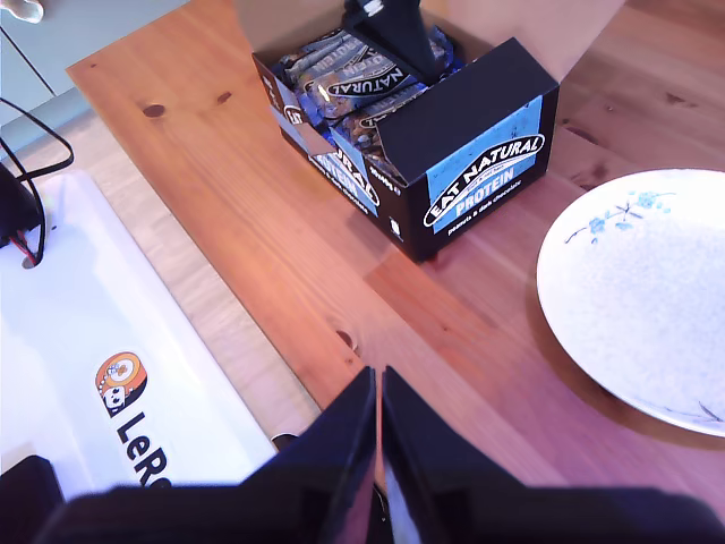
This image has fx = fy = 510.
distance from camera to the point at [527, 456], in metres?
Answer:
roughly 0.313 metres
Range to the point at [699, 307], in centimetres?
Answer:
roughly 33.6 centimetres
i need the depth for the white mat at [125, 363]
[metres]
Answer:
roughly 0.396 metres
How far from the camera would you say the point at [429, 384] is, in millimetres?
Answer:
roughly 349 millimetres
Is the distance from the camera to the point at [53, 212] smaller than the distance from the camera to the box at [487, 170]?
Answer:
no
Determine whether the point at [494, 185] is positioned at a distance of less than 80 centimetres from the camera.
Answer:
yes
